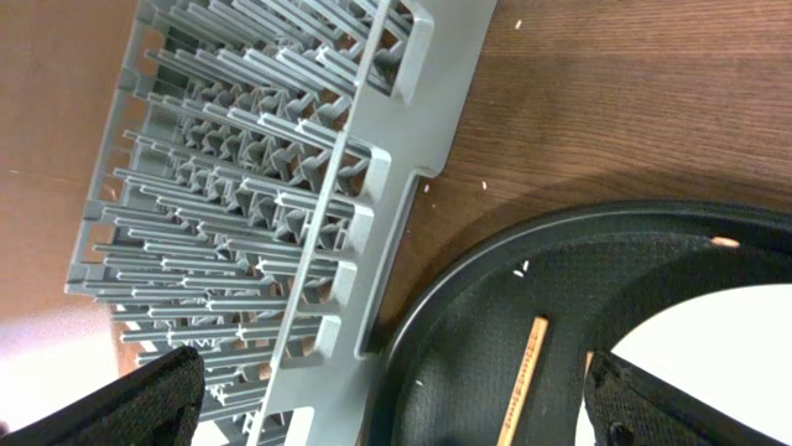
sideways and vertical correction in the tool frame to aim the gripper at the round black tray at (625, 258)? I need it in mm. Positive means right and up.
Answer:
(+134, -43)
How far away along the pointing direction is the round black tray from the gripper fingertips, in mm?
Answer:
130
